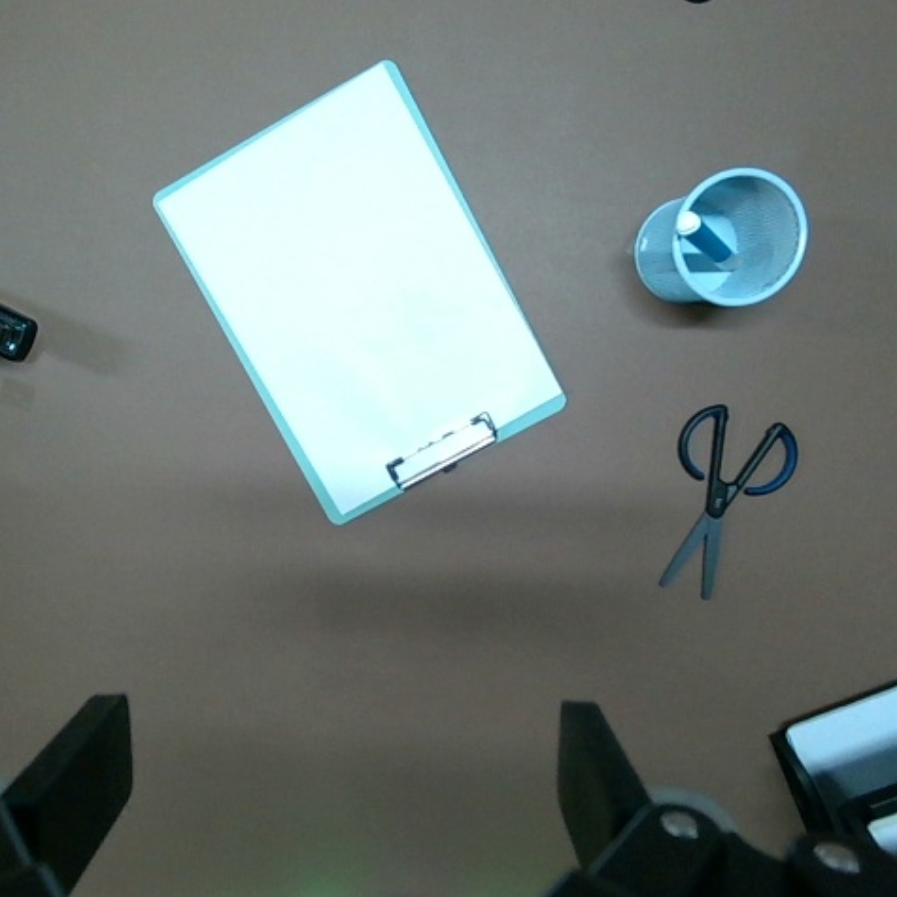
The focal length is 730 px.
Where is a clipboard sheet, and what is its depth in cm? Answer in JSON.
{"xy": [329, 240], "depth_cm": 59.1}
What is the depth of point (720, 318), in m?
0.590
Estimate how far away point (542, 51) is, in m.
0.567
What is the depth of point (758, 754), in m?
0.639
